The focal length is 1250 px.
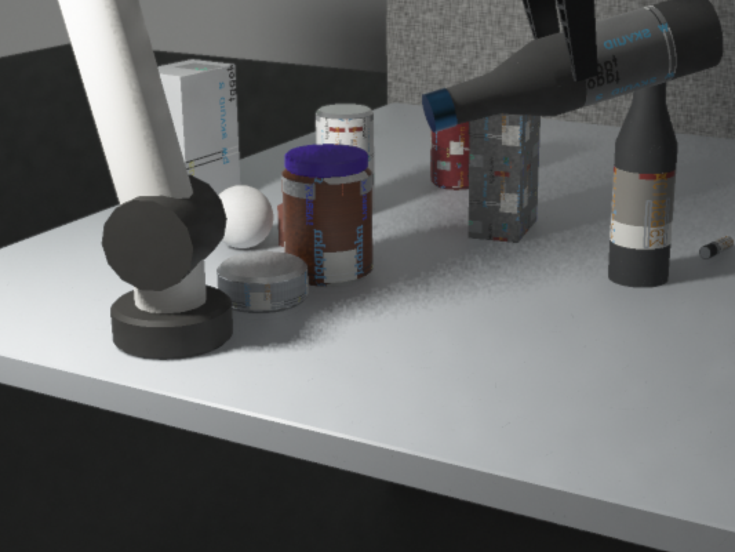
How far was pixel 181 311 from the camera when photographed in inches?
41.96

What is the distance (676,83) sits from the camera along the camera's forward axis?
1825 mm

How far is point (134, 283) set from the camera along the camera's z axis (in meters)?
1.046

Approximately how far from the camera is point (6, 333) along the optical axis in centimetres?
112.0

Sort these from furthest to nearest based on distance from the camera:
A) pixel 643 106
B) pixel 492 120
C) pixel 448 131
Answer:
pixel 448 131
pixel 492 120
pixel 643 106

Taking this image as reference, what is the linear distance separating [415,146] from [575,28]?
34.79 inches

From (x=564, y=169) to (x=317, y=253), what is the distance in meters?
0.553

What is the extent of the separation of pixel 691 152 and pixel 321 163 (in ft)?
2.443

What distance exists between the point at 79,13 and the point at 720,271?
0.673 m

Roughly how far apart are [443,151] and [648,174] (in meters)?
0.408

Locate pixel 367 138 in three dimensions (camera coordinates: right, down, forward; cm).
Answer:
(0.0, -15.6, 141.8)

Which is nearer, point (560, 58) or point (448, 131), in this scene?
point (560, 58)

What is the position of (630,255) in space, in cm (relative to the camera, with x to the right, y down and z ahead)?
(25.6, -2.0, 120.3)

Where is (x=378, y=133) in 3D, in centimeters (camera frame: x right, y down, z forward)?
(1.6, -21.2, 185.8)

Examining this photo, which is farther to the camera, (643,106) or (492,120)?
(492,120)

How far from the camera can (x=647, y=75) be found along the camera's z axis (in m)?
0.938

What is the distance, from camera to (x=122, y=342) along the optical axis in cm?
106.6

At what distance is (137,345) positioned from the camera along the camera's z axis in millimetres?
1056

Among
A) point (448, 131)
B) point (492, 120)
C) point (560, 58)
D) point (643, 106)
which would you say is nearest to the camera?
point (560, 58)

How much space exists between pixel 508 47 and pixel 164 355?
105.8cm

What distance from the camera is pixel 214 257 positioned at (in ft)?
4.312

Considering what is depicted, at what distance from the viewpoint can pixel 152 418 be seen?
1.012 m
